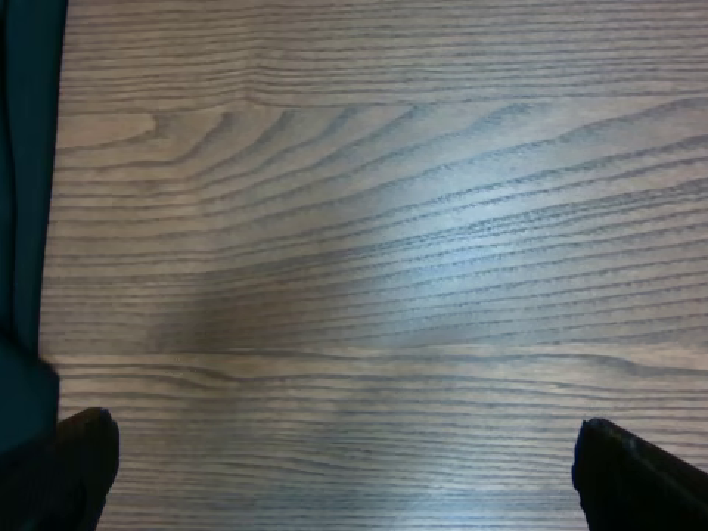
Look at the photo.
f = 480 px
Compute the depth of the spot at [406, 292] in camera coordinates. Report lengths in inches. Close to 9.4 inches.
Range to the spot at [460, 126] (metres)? Around 0.238 metres.
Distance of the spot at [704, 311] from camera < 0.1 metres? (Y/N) N
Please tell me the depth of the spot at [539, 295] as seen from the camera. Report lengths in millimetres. It's about 236 millimetres away.
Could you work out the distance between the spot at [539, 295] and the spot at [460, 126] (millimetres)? It comes to 92 millimetres.
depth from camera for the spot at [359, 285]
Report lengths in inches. 9.4 inches.
